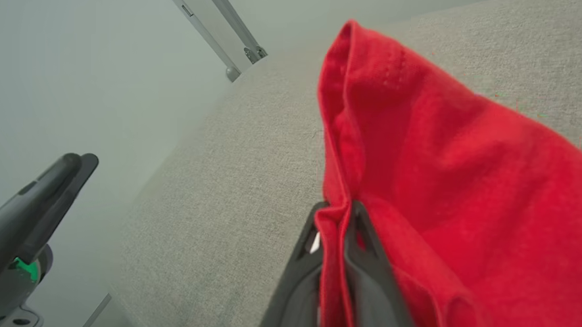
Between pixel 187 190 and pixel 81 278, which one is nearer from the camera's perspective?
pixel 187 190

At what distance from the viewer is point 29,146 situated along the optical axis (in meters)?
0.717

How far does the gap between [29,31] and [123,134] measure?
0.883 ft

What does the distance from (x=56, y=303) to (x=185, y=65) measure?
25.83 inches

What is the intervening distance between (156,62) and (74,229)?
17.92 inches

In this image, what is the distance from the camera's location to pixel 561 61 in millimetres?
212

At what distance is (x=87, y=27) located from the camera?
0.785 m

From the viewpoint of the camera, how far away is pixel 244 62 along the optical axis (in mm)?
1075

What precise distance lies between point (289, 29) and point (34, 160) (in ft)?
2.256

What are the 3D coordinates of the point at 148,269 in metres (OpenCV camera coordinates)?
(-0.152, 0.115, 0.358)

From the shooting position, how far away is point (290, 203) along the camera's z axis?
28.2cm

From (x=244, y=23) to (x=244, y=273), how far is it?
93.3cm

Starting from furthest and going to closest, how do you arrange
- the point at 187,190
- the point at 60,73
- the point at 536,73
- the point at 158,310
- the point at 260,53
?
the point at 260,53 → the point at 60,73 → the point at 187,190 → the point at 158,310 → the point at 536,73

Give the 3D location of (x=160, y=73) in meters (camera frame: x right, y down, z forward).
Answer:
(-0.339, -0.235, 0.904)

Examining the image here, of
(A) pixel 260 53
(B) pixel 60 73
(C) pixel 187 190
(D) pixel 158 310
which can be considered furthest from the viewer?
(A) pixel 260 53

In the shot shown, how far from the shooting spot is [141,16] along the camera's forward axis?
866 mm

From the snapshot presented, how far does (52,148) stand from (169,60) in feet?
1.170

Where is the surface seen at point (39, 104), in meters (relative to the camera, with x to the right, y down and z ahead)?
(-0.524, -0.122, 0.728)

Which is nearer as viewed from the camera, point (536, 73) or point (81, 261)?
point (536, 73)

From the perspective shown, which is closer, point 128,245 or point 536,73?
point 536,73

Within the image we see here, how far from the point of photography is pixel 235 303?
255mm

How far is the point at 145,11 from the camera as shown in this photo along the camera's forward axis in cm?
87.3

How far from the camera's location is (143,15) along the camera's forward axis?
871mm
